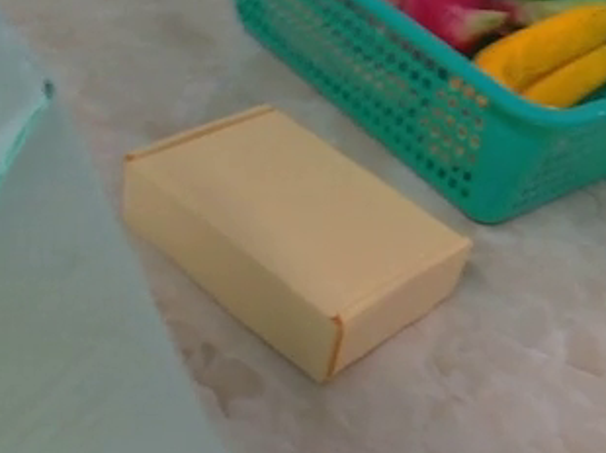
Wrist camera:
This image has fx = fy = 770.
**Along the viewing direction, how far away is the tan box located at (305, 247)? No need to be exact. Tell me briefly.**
Somewhere near 37 cm.

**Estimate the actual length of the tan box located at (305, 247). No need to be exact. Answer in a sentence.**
It comes to about 16 cm.

